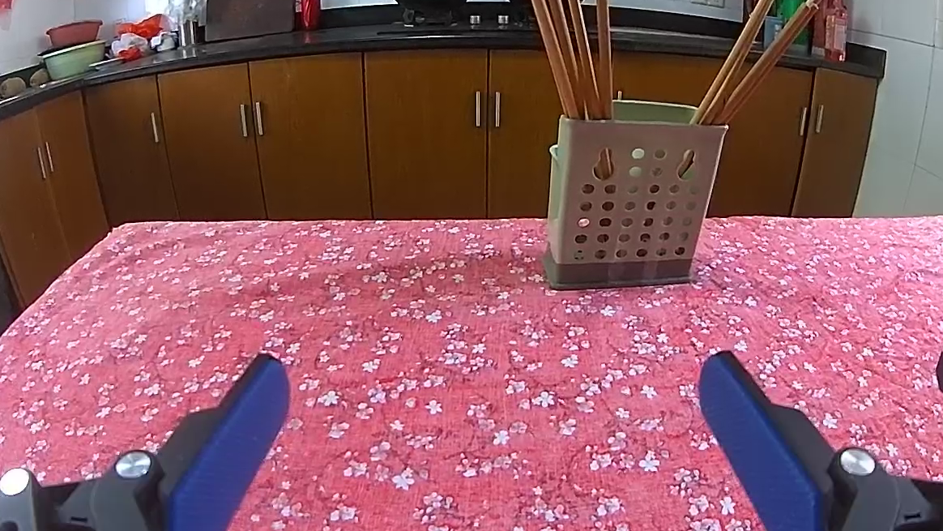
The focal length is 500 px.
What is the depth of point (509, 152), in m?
1.46
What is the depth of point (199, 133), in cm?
135.4
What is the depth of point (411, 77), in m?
1.35
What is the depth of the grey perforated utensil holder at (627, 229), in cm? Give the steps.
True span ~ 14.6 cm
Edges: (630, 285), (640, 101)
Span in pixels = sqrt((640 - 630)**2 + (285 - 101)**2) = 184 px
Distance from the camera = focal length * true span / span in pixels = 500 * 14.6 / 184 = 39.7 cm
